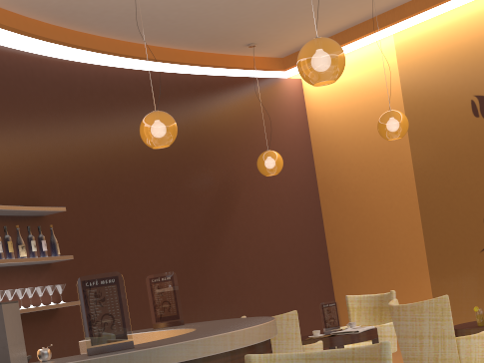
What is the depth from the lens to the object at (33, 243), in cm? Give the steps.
Edge pixels: (29, 225), (34, 257)
Real size parallel to the image plane ≈ 28.7 cm
Size in the image = sqrt((34 - 29)^2 + (257 - 225)^2) = 32 px
Focal length ≈ 880 px
Distance from the camera = focal length * real size / size in the image = 880 * 28.7 / 32 = 789.2 cm
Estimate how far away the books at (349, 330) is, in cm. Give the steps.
Edge pixels: (329, 332), (376, 326)
Real size parallel to the image plane ≈ 47.9 cm
Size in the image = sqrt((376 - 329)^2 + (332 - 326)^2) = 47 px
Distance from the camera = focal length * real size / size in the image = 880 * 47.9 / 47 = 896.9 cm
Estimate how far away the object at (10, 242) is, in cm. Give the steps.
Edge pixels: (5, 225), (11, 258)
Real size parallel to the image plane ≈ 28.3 cm
Size in the image = sqrt((11 - 5)^2 + (258 - 225)^2) = 34 px
Distance from the camera = focal length * real size / size in the image = 880 * 28.3 / 34 = 732.5 cm
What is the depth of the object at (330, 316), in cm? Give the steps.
Edge pixels: (326, 302), (329, 334)
Real size parallel to the image plane ≈ 33.6 cm
Size in the image = sqrt((329 - 326)^2 + (334 - 302)^2) = 32 px
Distance from the camera = focal length * real size / size in the image = 880 * 33.6 / 32 = 924.0 cm
